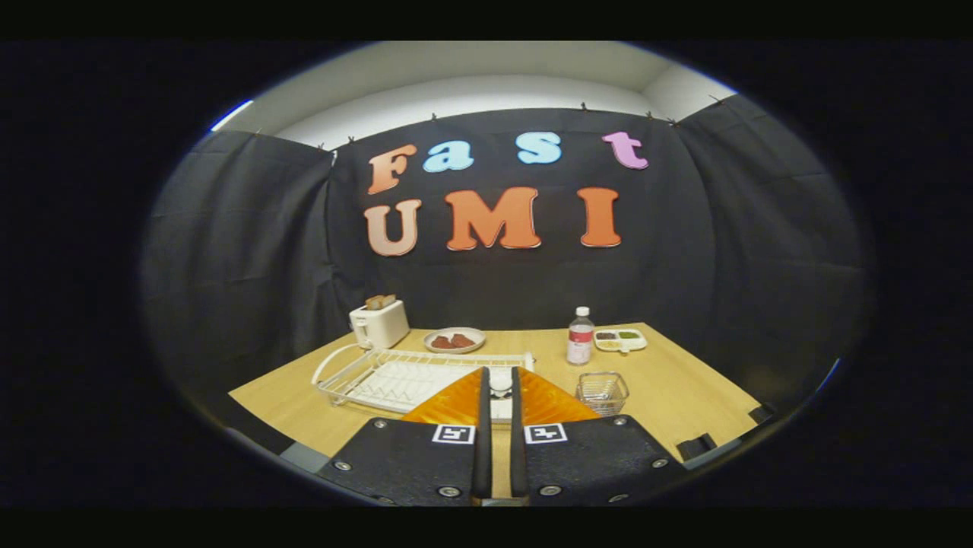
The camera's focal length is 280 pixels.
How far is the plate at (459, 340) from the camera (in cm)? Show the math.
Physical span ≈ 17.6 cm
Edge pixels: (423, 340), (484, 340)
Apparent span = 484 − 423 = 61 px
Distance from the camera = focal length × physical span ÷ apparent span = 280 × 17.6 ÷ 61 = 80.8 cm
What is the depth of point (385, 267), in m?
0.874
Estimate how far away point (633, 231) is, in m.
0.677
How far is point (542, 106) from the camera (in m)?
0.647
